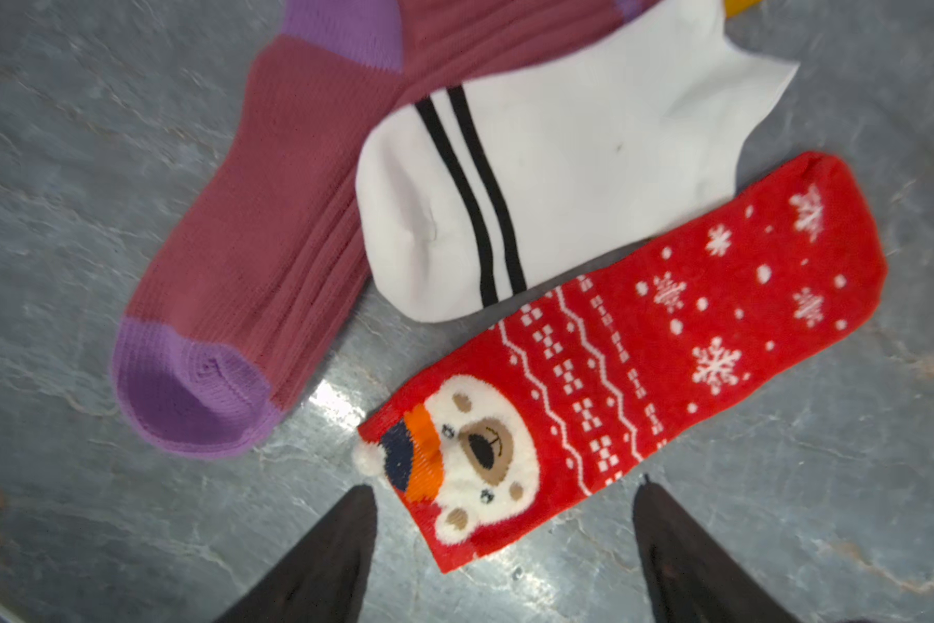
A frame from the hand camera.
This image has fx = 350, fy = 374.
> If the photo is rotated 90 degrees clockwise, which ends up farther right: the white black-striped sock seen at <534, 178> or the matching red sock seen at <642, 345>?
the white black-striped sock
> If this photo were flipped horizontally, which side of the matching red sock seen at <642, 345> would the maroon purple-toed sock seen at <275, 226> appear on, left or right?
right
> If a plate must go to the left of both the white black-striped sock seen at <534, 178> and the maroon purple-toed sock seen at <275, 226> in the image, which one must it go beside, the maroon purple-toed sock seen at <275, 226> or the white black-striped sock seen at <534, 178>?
the maroon purple-toed sock
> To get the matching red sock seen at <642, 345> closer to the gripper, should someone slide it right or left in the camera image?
left
